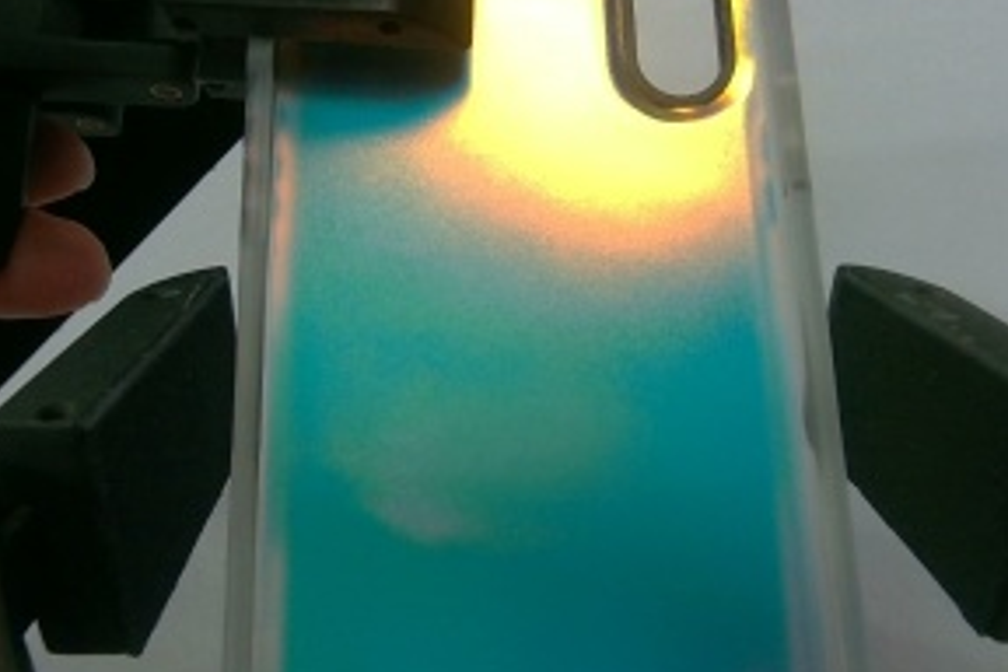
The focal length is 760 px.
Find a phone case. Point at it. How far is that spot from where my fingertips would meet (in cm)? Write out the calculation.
Where the fingertips would meet: pixel (534, 373), depth: about 11.2 cm
Phone case: pixel (540, 565), depth: about 8.1 cm
Ahead = object depth - fingertip depth = 8.1 - 11.2 = -3.1 cm
Right of the fingertips: about -0.2 cm
Down from the fingertips: about 1.9 cm
Straight-line distance = sqrt(ahead^2 + right^2 + down^2) = sqrt((-3.1)^2 + (-0.2)^2 + 1.9^2) = 3.6 cm
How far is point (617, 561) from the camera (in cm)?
8.1
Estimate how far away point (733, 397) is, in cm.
8.6
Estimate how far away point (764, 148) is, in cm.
9.5
